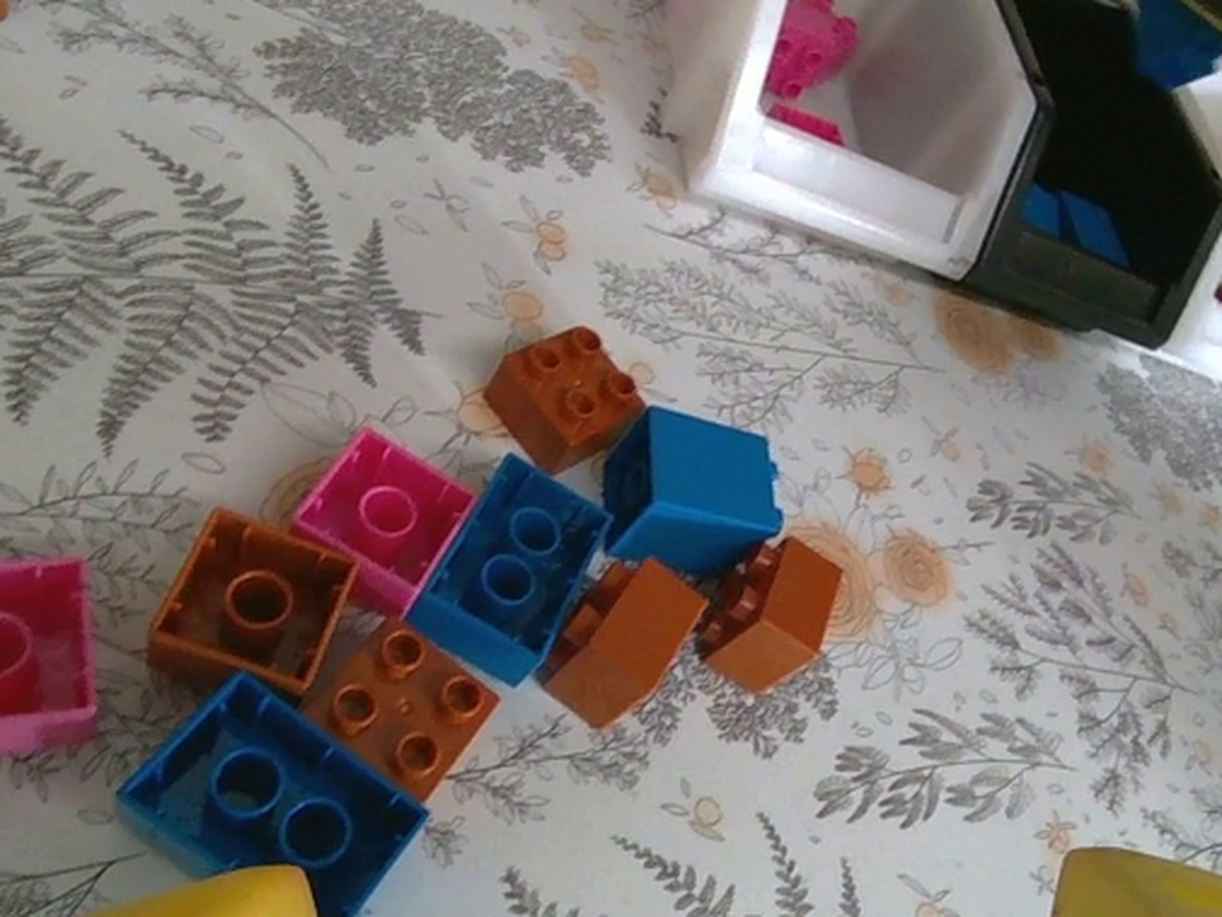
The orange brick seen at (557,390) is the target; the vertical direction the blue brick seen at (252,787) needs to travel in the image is up.
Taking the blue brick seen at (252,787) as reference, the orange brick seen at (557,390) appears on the right side in the photo.
